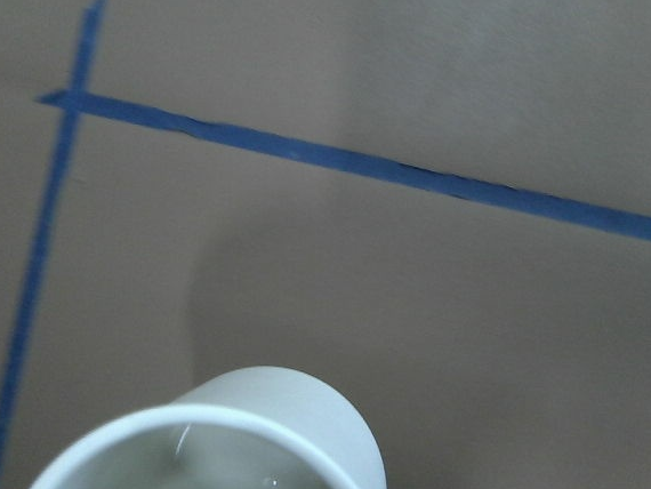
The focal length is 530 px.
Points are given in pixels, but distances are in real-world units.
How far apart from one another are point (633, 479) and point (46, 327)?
28.6cm

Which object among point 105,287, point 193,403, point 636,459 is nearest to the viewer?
point 193,403

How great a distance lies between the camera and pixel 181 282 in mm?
259

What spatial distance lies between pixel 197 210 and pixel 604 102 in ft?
0.639

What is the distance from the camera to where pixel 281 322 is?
0.252 meters

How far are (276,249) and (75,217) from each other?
0.342 ft

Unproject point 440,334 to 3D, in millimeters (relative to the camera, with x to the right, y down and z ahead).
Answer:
(53, 41, 241)

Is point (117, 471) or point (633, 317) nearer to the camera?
point (117, 471)

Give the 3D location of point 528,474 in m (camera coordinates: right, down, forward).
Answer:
(0.091, 0.103, 0.234)

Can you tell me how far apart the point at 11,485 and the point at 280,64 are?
250 mm

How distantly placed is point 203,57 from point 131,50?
0.038 meters

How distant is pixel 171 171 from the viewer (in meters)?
0.261

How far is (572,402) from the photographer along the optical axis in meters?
0.232

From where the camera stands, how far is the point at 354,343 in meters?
0.247

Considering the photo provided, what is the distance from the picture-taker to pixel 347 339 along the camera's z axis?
24.7cm

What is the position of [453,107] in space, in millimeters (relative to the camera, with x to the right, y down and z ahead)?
(59, -63, 244)

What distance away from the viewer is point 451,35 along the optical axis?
0.804 feet

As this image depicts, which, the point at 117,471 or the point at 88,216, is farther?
the point at 88,216

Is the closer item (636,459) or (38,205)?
(636,459)

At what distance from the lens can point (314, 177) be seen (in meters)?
0.252

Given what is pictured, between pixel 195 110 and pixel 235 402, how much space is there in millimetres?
158

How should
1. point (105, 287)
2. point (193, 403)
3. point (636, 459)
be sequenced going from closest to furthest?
point (193, 403) → point (636, 459) → point (105, 287)

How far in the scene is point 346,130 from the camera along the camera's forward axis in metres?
0.250
